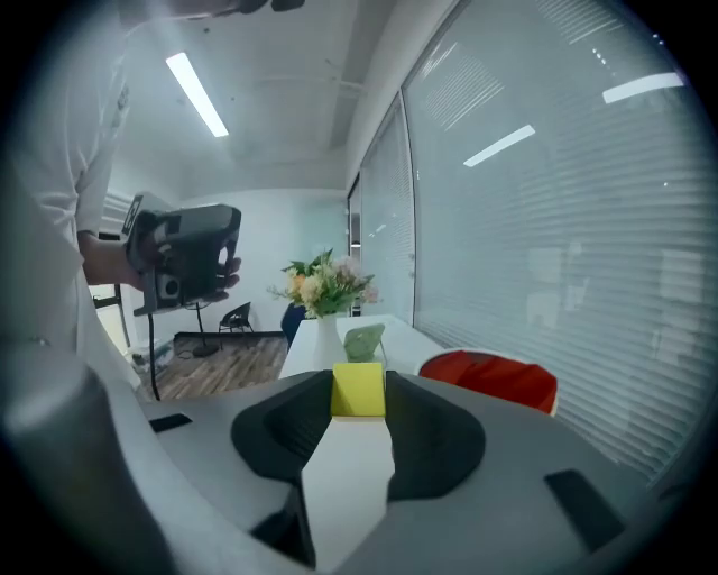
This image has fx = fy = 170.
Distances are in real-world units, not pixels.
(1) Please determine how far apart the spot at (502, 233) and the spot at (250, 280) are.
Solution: The real-world distance between the spot at (502, 233) and the spot at (250, 280) is approximately 3.05m.
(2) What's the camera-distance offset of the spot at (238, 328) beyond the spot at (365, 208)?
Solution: How much farther the spot at (238, 328) is than the spot at (365, 208) from the camera: 0.78m.
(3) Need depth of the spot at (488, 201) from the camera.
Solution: The depth of the spot at (488, 201) is 0.43m.
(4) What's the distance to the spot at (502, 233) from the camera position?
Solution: The spot at (502, 233) appears at a camera distance of 0.40m.
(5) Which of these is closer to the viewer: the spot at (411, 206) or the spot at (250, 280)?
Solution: Of the spot at (411, 206) and the spot at (250, 280), the shallower in depth is the spot at (411, 206).
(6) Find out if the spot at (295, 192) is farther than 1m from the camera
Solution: yes
